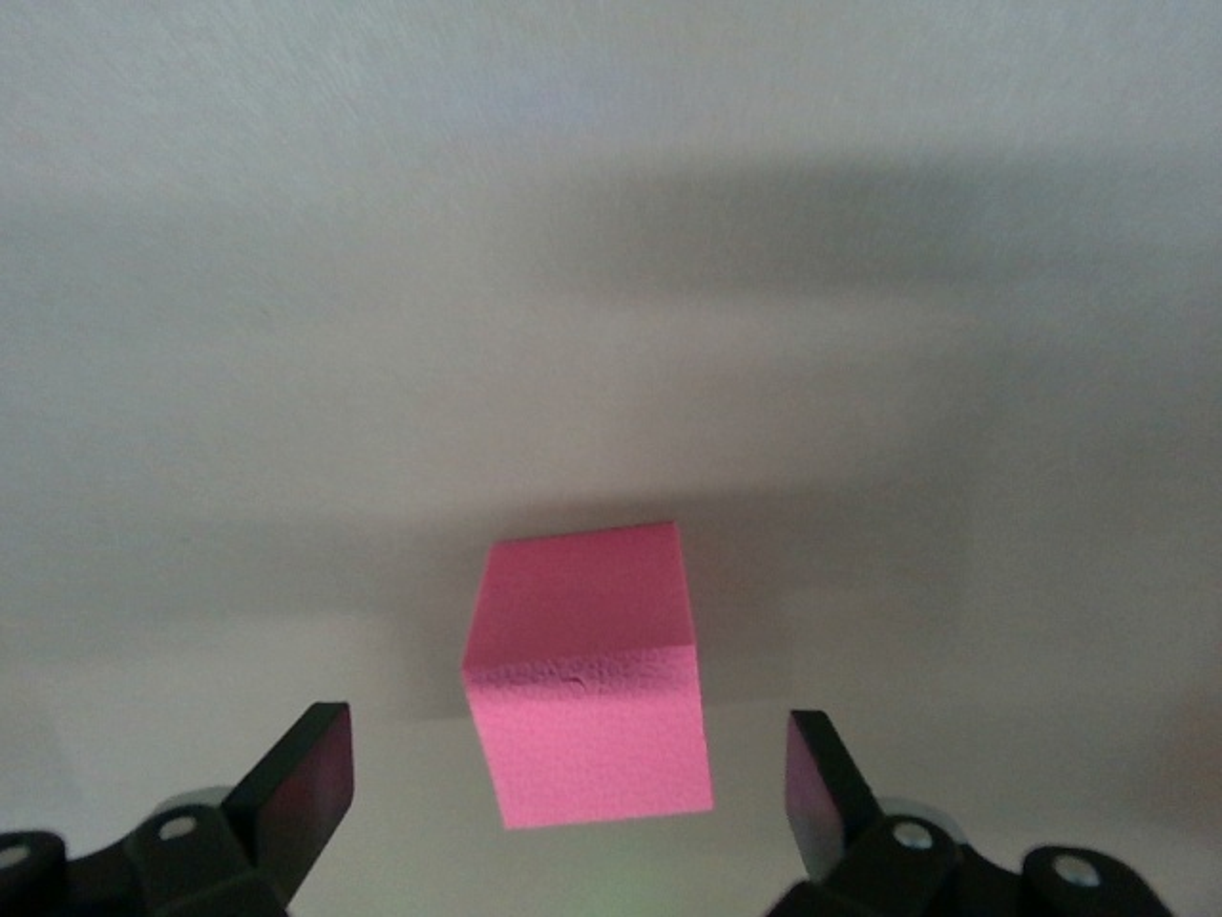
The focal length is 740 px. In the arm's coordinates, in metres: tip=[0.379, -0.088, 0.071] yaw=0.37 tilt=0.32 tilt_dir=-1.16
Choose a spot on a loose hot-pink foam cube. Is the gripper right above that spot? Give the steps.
Loose hot-pink foam cube: at (587, 671)
Where the gripper would land: (573, 683)
Gap right in the image ≈ 0.004 m
Gap up in the image ≈ 0.004 m
Image right, in the arm's axes = (cos(yaw), sin(yaw)) = (cos(0.37), sin(0.37)) = (0.932, 0.362)
Image up, in the arm's axes = (-sin(yaw), cos(yaw)) = (-0.362, 0.932)
Move = gap right · image right + gap up · image up = 0.004 · (0.932, 0.362) + 0.004 · (-0.362, 0.932) = (0.002, 0.005) m
Goal = tip + move = (0.379, -0.088) + (0.002, 0.005) = (0.381, -0.083) m
Distance to move = √(0.002² + 0.005²) = 0.005 m
Lined up (within 0.02 m)? 0.005 < 0.02, so yes
